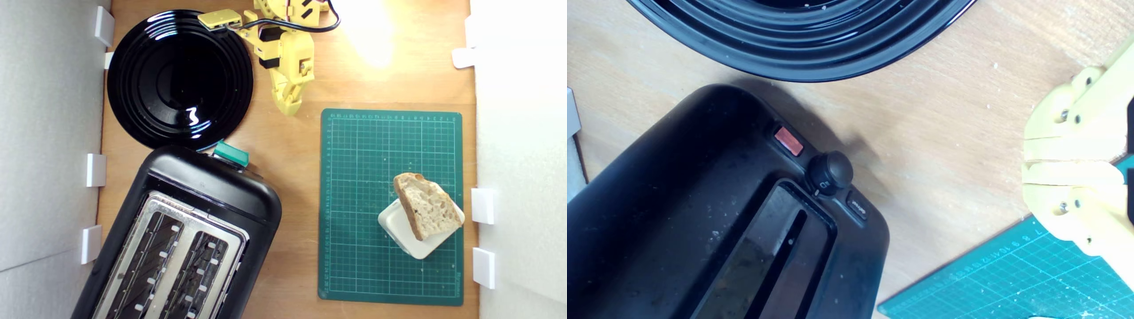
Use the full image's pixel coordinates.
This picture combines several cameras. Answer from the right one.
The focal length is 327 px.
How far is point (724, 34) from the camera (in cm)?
27.1
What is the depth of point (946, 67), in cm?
25.9
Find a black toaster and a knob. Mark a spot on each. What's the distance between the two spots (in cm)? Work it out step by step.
Black toaster: at (699, 212), depth ≈ 21.4 cm
Knob: at (828, 171), depth ≈ 27.9 cm
Offset across the image ≈ 8.5 cm
Depth offset = 27.9 − 21.4 = 6.5 cm
Total distance = √(offset across the image² + depth offset²) = √(8.5² + 6.5²) = 10.7 cm
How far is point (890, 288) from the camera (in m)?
0.510
